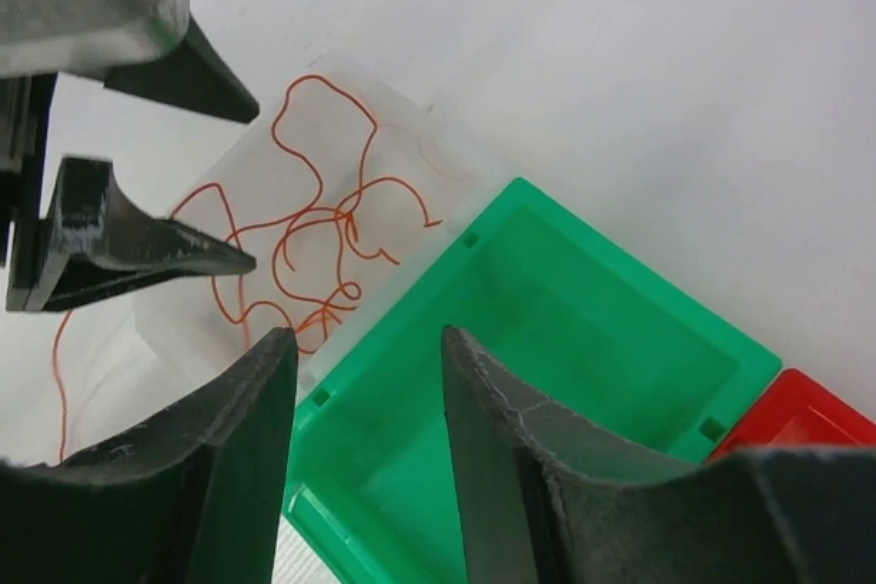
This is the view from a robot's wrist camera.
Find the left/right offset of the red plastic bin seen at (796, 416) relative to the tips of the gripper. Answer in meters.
My estimate is 0.145 metres to the right.
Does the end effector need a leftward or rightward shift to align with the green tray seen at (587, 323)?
That's right.
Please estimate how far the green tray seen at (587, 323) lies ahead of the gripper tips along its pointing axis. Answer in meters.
The green tray seen at (587, 323) is 0.088 metres ahead.
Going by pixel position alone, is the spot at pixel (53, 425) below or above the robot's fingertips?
The spot at pixel (53, 425) appears below the robot's fingertips in the 2D image.
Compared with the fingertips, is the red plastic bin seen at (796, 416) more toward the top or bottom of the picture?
The red plastic bin seen at (796, 416) is nearer the bottom of the picture than the fingertips.
